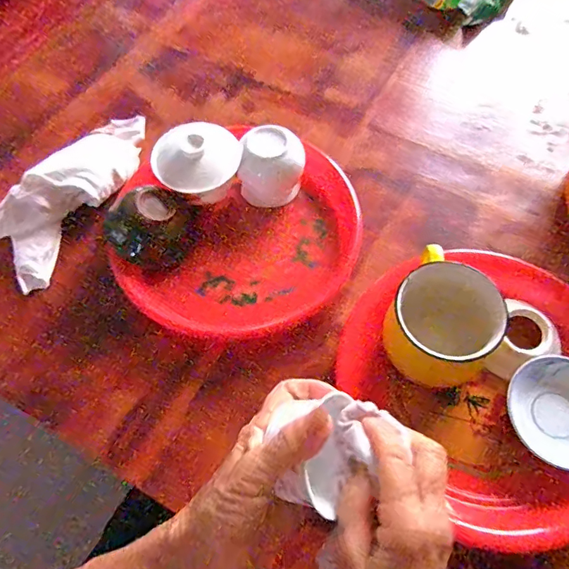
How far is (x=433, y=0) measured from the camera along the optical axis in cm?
66.1

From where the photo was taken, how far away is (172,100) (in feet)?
1.959

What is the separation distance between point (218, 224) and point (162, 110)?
0.652 ft

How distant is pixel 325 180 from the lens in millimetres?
533

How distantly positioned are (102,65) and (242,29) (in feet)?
0.649

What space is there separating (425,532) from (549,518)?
0.658 feet

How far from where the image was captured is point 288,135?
0.489m

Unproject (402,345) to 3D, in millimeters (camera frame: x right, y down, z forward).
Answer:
(110, 57, 433)

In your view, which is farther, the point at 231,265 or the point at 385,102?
the point at 385,102

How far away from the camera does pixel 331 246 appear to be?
48.7cm

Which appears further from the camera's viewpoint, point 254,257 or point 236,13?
point 236,13

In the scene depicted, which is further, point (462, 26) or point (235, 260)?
point (462, 26)

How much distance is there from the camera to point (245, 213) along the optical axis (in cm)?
50.1

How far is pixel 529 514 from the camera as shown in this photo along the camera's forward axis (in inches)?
14.89

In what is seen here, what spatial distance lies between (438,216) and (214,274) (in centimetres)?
25.7

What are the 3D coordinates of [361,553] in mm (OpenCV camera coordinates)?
(42, 146, 254)

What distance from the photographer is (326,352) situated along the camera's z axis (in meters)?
0.436

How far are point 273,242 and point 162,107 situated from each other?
242 mm

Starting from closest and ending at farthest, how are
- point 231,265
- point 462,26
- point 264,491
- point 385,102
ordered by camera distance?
point 264,491 < point 231,265 < point 385,102 < point 462,26

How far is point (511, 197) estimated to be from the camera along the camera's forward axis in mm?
527

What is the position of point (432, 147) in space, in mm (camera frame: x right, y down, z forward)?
(180, -166, 564)

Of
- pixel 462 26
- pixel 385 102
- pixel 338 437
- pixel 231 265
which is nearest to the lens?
pixel 338 437

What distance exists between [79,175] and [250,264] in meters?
0.203
